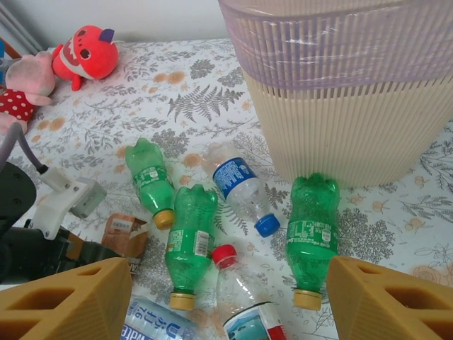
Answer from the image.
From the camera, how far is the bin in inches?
Looks like 10.4in.
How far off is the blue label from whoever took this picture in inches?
Maybe 12.3in.
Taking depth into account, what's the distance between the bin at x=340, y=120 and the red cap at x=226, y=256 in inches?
Best guess: 8.3in.
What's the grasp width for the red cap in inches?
Around 1.2in across.
